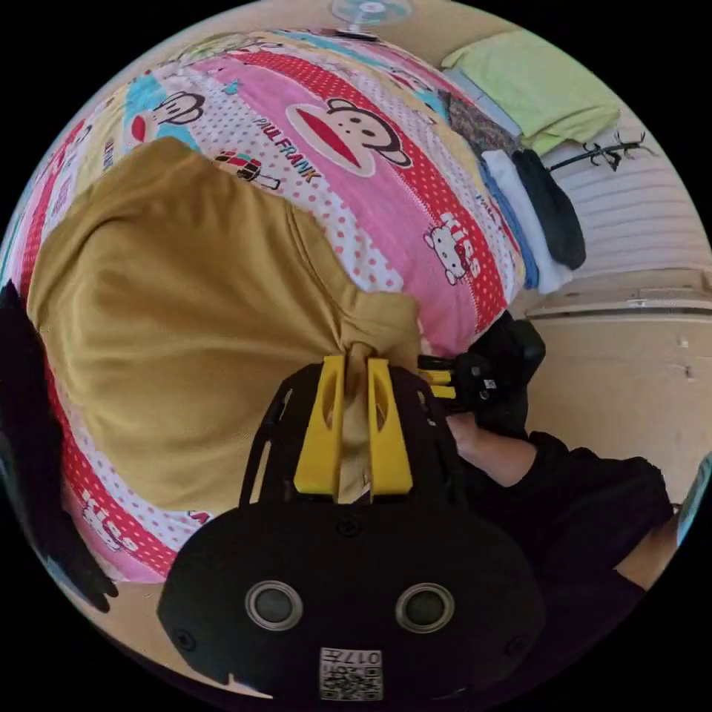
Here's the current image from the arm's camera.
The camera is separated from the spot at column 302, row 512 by 5cm.
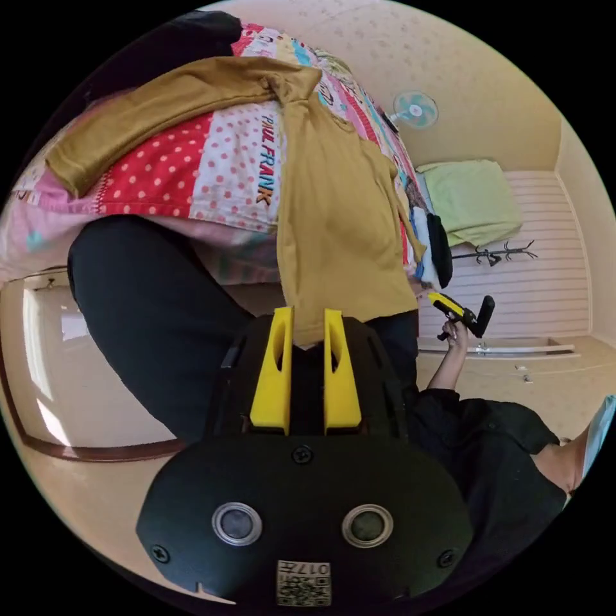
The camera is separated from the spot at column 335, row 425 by 6cm.
